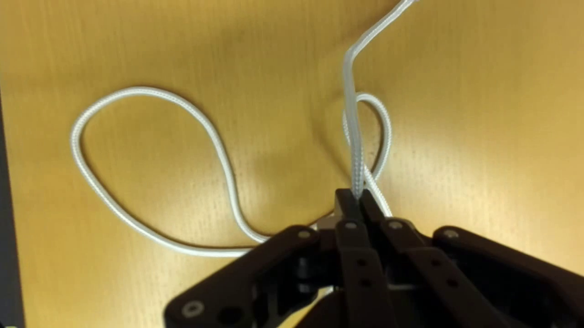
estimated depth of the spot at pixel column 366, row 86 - 246 mm
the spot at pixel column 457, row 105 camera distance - 251 mm
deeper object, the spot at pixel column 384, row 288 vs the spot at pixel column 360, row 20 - the spot at pixel column 360, row 20
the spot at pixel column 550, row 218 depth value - 266 mm
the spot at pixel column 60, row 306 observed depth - 263 mm
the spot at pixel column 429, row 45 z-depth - 245 mm
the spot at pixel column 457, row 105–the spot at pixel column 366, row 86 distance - 71 mm
